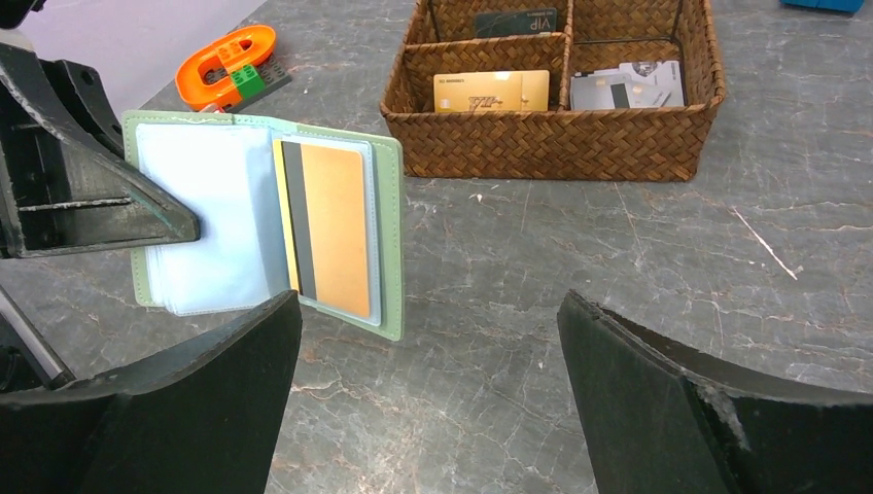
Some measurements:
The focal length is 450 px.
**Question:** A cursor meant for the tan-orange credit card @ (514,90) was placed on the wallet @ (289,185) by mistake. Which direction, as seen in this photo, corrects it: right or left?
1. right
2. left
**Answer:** 1

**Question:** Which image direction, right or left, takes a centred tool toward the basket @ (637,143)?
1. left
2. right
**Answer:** 2

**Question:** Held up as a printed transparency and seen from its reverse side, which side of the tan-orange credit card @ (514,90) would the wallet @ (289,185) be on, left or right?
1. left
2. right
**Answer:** 2

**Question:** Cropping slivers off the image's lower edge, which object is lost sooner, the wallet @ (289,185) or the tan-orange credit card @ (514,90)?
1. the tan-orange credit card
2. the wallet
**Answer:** 2

